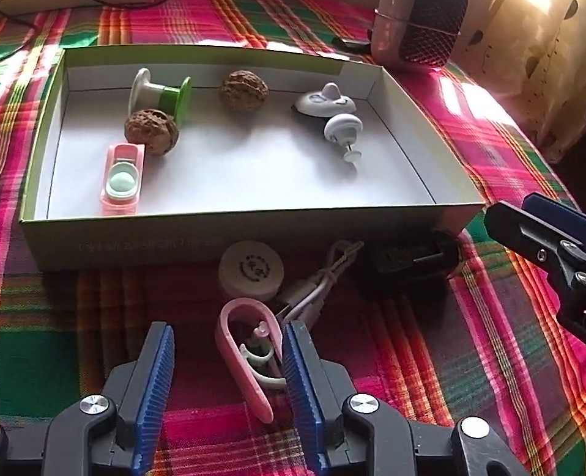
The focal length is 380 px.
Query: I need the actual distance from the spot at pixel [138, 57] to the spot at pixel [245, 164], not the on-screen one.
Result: 10.3 centimetres.
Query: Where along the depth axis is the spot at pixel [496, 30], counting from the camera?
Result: 63.1 centimetres.
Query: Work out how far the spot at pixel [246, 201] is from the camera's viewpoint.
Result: 19.6 centimetres.
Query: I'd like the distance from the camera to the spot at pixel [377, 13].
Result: 33.7 centimetres.
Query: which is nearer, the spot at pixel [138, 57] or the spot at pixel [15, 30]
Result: The spot at pixel [138, 57].
